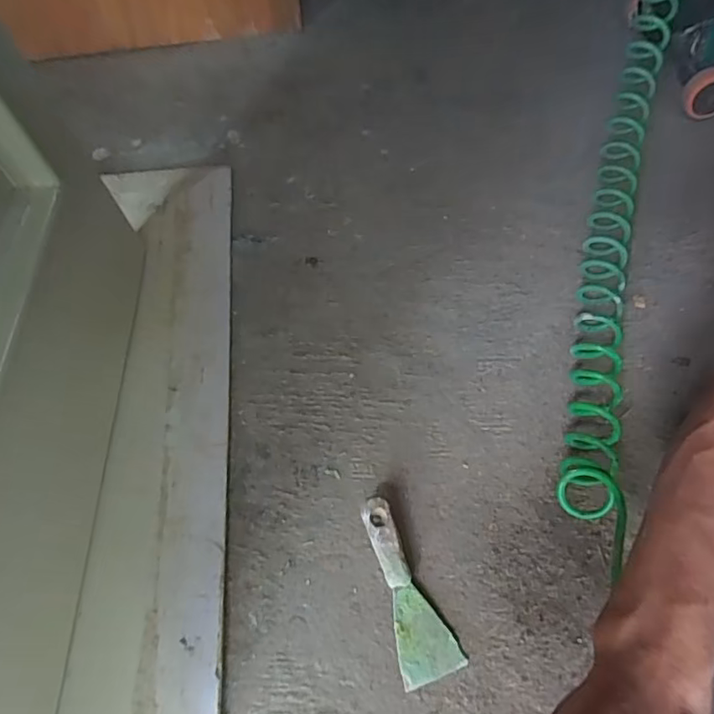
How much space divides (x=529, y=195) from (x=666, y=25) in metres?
0.30

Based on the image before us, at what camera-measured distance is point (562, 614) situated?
495mm

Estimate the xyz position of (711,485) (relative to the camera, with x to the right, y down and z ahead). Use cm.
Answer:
(22.6, 8.2, 34.2)

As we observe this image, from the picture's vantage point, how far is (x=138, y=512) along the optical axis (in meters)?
0.54

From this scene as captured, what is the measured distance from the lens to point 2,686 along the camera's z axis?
448mm

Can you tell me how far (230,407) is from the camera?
606 millimetres

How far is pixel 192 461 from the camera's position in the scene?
0.56m

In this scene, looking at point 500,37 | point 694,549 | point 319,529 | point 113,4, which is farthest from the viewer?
point 500,37

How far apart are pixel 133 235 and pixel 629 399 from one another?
0.66 metres

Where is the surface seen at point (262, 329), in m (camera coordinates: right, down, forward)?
(-0.117, -0.033, 0.667)

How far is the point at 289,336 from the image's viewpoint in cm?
66.0

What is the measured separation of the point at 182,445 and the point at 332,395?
171 millimetres

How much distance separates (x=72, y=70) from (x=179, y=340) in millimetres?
650

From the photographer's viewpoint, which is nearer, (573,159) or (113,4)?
(573,159)

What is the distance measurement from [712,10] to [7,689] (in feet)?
4.20

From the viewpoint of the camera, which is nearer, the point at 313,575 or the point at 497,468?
the point at 313,575

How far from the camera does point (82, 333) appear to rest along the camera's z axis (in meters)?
0.60

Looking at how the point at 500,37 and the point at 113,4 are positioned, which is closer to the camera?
the point at 113,4

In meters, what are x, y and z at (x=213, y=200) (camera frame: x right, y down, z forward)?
(-0.206, -0.223, 0.773)

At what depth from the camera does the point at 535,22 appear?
52.31 inches

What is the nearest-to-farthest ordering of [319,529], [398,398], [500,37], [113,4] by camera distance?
[319,529] → [398,398] → [113,4] → [500,37]

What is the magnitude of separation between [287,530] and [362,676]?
14.7 centimetres

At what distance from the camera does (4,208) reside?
499mm
